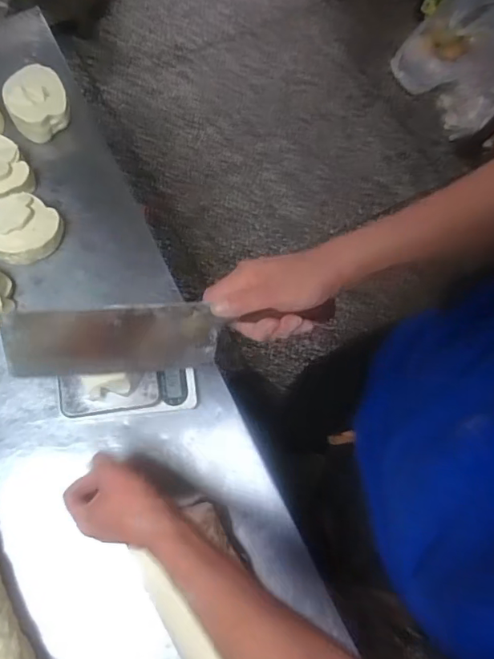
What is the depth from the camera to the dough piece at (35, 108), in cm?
75.7
